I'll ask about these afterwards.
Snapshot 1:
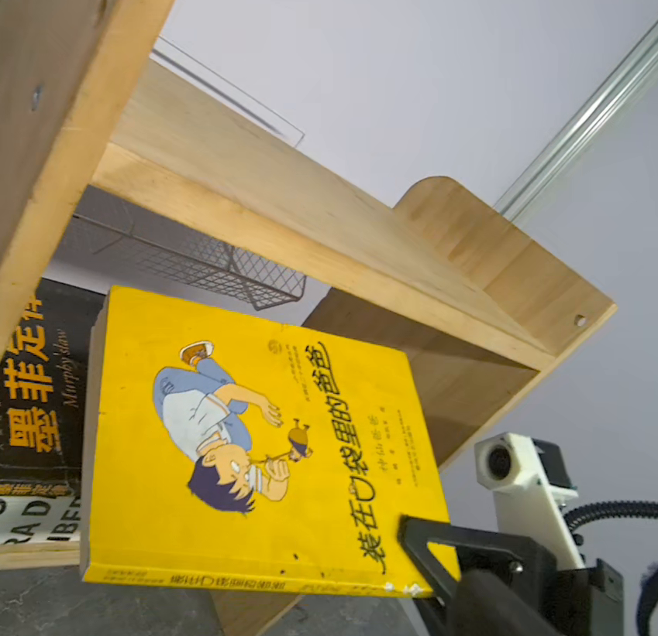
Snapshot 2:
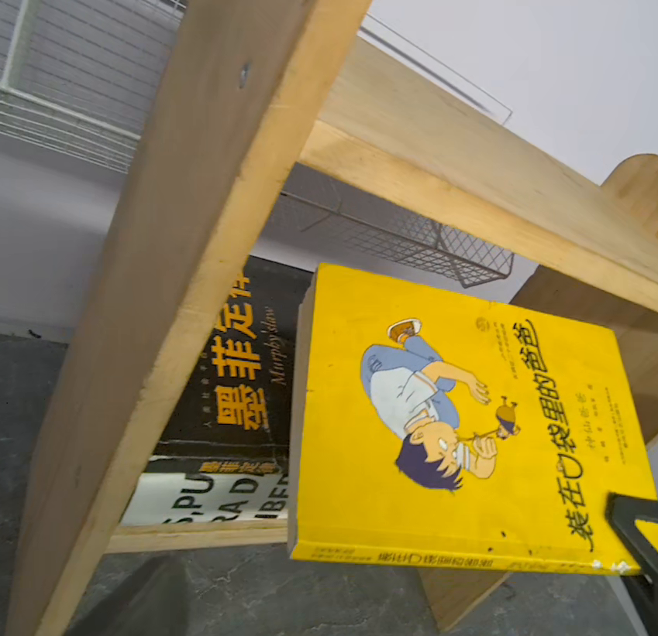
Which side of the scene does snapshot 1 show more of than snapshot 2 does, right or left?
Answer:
right
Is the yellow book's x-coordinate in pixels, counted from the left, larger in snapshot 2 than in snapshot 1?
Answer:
yes
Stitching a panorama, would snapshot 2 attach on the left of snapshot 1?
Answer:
yes
